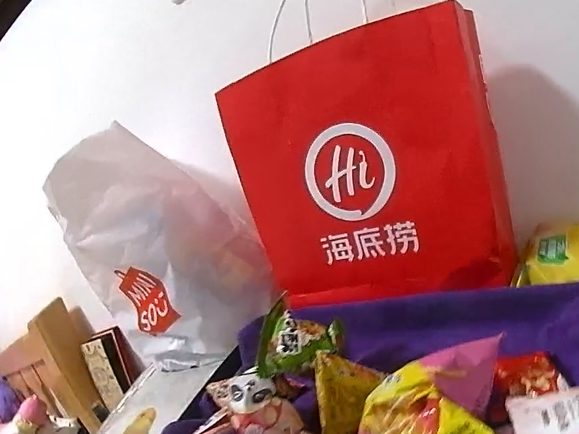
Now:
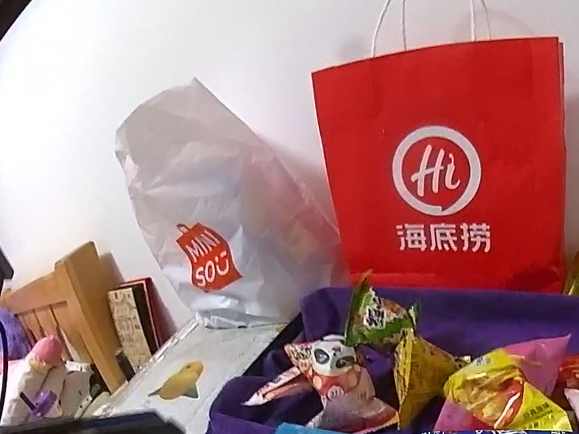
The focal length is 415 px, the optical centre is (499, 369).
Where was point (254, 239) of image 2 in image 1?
[185, 275]
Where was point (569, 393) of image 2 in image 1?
[511, 403]
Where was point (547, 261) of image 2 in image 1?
[485, 252]
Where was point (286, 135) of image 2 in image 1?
[211, 162]
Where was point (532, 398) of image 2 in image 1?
[451, 418]
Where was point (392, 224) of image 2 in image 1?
[316, 238]
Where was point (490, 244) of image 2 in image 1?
[418, 243]
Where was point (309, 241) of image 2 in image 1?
[242, 269]
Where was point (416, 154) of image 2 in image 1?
[326, 157]
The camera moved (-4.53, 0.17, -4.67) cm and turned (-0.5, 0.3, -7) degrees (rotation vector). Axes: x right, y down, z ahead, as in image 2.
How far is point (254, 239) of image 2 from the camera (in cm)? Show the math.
In image 1: (185, 275)
Lens distortion: too large to triangulate
Depth ≈ 35.8 cm
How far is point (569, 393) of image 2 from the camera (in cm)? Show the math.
In image 1: (511, 403)
Lens distortion: small
With the camera's turn undone = (511, 403) rotated by (0.5, -0.3, 7) degrees = (505, 400)
Shift in x = 505 - 569 = -64 px
Pixels from centre = 505 - 499 = 6 px
Depth = (focal length * move right - pixels from centre * move ahead) / shift = (415 * (-4.53) - 6 * (-4.67)) / (-64) = (-1879.95 - (-28.02)) / (-64) = -1851.93 / (-64) = 28.9 cm
